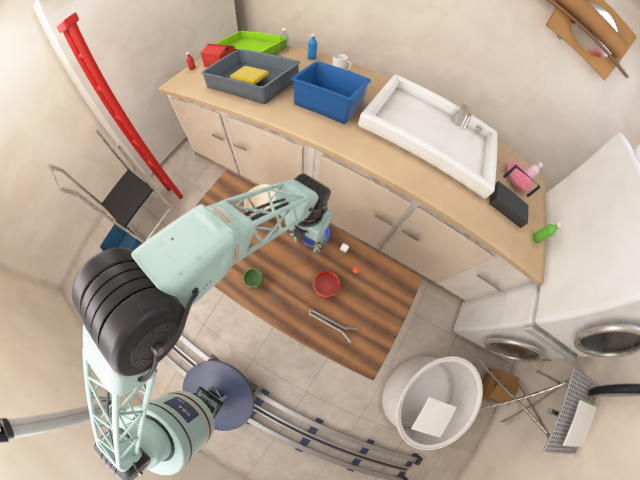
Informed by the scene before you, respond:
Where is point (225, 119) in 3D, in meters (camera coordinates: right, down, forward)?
(-0.612, -0.781, 1.346)

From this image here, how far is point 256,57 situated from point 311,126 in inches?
30.61

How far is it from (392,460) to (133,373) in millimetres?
2077

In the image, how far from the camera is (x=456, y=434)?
1070 mm

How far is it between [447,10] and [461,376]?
9.003 ft

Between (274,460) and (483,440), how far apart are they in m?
1.831

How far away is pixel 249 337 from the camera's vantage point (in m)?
1.592

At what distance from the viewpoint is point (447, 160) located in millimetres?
1027

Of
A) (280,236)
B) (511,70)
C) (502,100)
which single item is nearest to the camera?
(280,236)

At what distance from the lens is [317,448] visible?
131.0 cm

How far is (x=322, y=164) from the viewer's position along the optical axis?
4.210ft

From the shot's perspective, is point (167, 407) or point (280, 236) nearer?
point (167, 407)

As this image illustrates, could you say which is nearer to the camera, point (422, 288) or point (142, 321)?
point (142, 321)

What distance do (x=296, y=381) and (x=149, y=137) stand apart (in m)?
2.428

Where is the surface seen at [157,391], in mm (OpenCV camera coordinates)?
(-1294, 1207, 1344)

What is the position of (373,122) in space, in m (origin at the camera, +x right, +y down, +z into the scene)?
(0.267, -0.587, 1.087)

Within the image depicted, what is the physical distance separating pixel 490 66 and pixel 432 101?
0.768m

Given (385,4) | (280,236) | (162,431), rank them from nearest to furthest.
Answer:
(162,431) < (280,236) < (385,4)

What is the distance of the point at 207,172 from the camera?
6.774ft

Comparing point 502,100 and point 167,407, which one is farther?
point 502,100

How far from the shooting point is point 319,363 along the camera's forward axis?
156.1cm

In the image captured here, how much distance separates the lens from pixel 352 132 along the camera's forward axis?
115.4cm

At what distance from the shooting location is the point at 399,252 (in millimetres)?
1656
